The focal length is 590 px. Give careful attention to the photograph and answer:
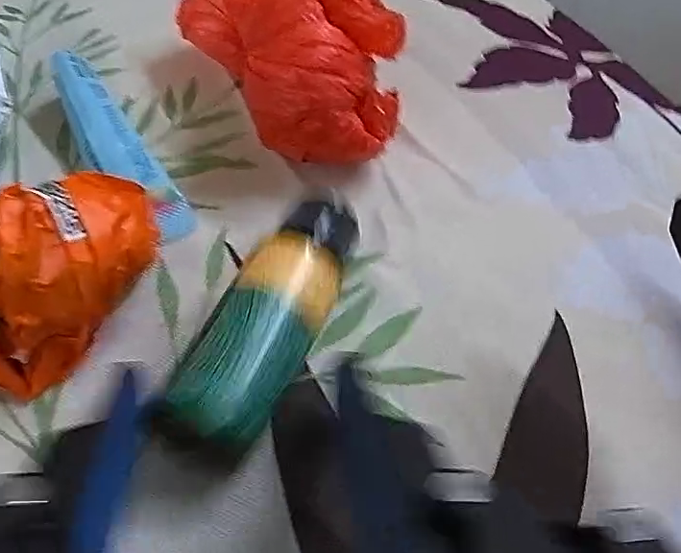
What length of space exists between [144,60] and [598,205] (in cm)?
17.4

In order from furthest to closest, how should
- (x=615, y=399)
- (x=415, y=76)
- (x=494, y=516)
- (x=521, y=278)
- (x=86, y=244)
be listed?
(x=415, y=76), (x=521, y=278), (x=615, y=399), (x=86, y=244), (x=494, y=516)

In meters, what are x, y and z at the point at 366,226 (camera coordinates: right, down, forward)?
(0.007, -0.014, 0.167)

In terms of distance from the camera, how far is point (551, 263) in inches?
6.56

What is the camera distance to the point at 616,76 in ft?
0.773

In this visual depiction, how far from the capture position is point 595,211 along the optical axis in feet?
0.596

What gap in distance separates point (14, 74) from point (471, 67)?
0.602 ft

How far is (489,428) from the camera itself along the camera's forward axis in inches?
5.28

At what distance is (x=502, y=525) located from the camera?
0.077 metres

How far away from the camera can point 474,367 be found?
0.471ft

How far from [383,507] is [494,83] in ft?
0.598

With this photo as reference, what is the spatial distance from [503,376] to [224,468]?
0.071 metres

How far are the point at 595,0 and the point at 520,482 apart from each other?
606 mm

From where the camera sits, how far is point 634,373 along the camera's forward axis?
0.482 ft

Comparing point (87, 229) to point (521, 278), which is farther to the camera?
point (521, 278)

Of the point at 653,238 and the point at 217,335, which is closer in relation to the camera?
the point at 217,335

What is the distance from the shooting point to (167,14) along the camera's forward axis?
9.07 inches

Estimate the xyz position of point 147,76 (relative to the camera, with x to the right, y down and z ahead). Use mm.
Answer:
(-70, -75, 202)

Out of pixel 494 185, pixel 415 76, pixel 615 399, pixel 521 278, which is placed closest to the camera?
pixel 615 399

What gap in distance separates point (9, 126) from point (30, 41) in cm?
6.0

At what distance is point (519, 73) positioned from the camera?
225 mm

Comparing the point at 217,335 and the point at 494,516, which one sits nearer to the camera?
the point at 494,516

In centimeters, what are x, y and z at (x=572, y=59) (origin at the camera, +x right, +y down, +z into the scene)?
(10.8, -9.4, 23.8)
